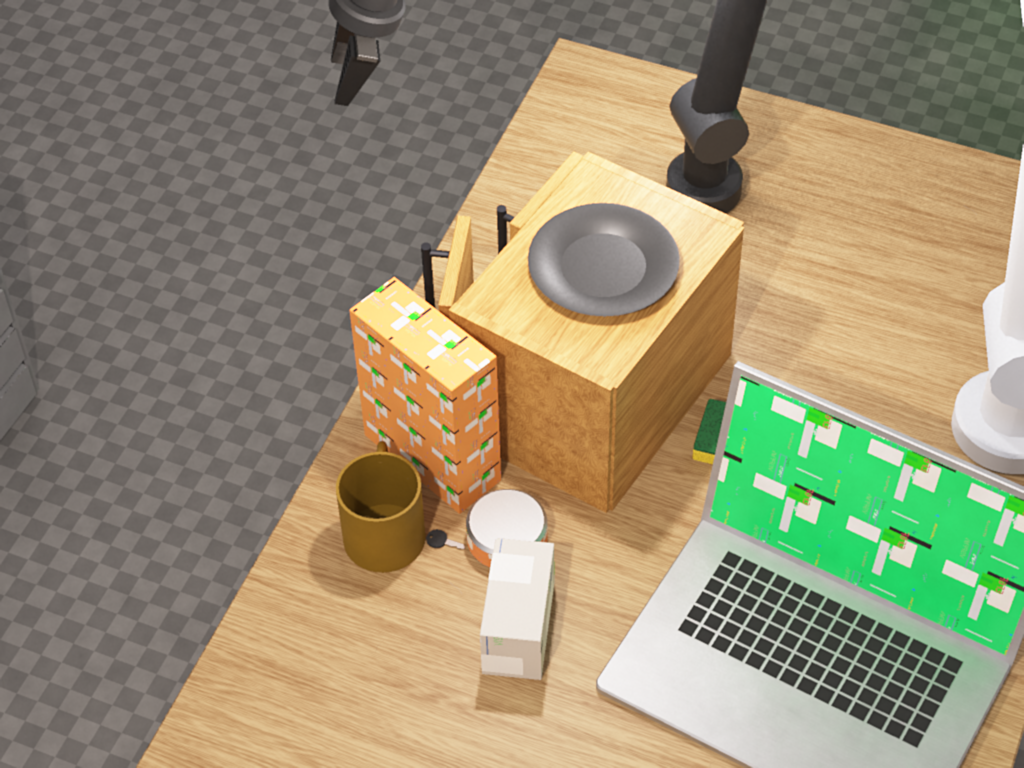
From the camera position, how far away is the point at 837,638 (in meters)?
2.10

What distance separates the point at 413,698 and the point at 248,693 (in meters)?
0.17

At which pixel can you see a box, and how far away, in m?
(428, 393), 2.096 m

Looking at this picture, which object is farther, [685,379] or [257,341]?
[257,341]

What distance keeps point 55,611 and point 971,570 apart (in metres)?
1.62

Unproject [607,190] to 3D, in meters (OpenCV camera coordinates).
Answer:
(0.101, -0.206, 2.218)

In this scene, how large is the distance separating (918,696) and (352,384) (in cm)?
156.5

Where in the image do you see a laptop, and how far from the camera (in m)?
(831, 595), 2.134 m

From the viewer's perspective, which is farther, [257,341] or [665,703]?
[257,341]

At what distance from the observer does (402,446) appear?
7.303ft

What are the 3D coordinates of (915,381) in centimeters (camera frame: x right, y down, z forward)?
(44.8, -0.3, 231.9)

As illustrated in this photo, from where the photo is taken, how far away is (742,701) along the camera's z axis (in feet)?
6.76

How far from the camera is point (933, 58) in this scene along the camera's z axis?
3.90 meters

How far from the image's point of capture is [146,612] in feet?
10.42

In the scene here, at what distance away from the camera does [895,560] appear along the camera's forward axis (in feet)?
6.84

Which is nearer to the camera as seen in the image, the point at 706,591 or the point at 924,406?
the point at 706,591

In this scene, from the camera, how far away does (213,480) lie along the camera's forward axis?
3.33 metres

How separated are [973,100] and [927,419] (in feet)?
5.53

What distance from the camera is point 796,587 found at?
7.019 feet
